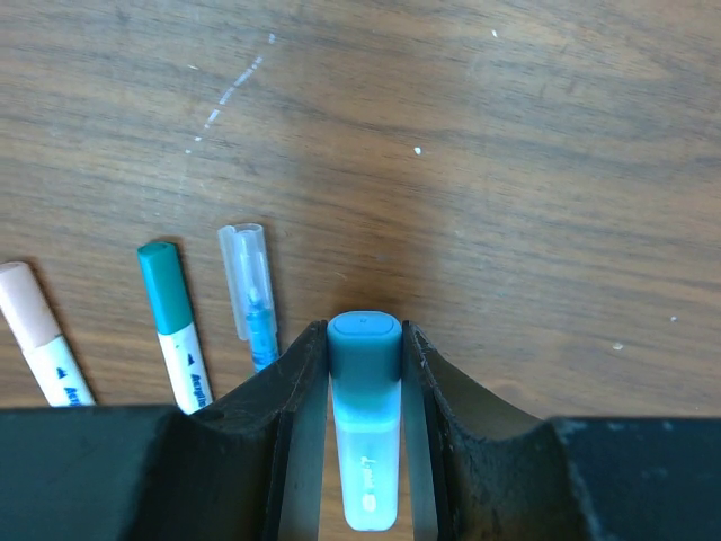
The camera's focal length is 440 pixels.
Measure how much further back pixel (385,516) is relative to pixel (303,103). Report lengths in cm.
Depth difference is 4.2 cm.
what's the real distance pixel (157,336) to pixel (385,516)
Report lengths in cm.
Roughly 11.3 cm.
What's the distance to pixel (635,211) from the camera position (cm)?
Roughly 14.3 cm from the viewpoint.
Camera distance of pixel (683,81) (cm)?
Depth: 12.5 cm.
